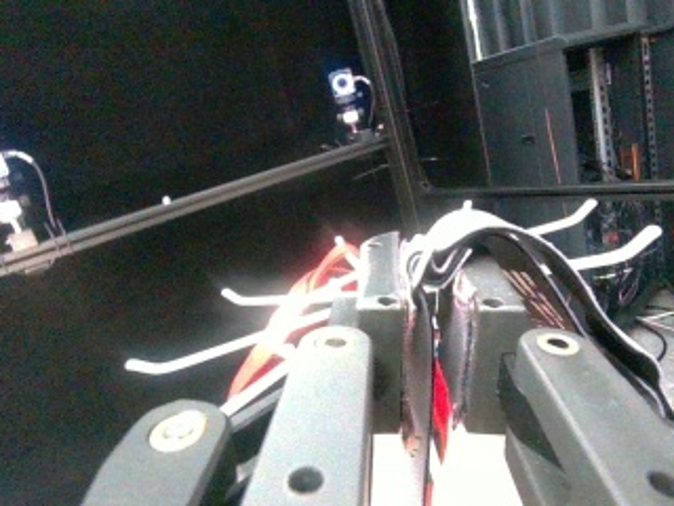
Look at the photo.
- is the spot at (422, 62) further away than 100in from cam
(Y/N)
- N
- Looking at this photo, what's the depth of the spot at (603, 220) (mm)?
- approx. 1642mm
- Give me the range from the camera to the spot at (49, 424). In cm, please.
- approx. 108.3cm
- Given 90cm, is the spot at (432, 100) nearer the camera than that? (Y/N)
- N
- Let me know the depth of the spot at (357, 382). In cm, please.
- approx. 6.4cm
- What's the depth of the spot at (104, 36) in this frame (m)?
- approx. 1.074m
